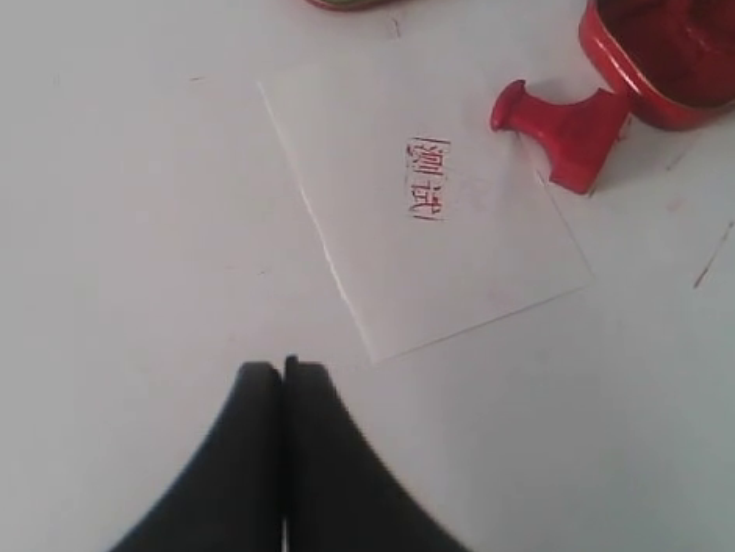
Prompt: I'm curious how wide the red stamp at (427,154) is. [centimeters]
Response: 1.7

